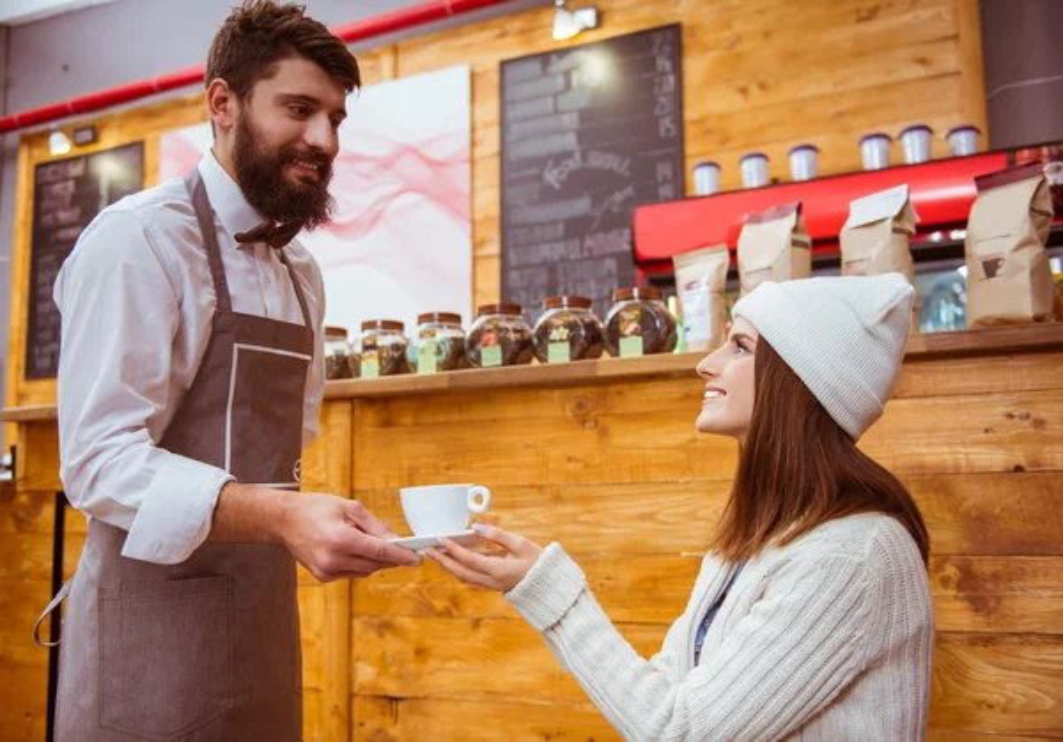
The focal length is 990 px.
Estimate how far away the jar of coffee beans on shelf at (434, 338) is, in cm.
237.5
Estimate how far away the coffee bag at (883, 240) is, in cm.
202.3
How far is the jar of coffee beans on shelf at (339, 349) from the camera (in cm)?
252.7
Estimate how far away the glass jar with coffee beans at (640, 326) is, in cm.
219.5
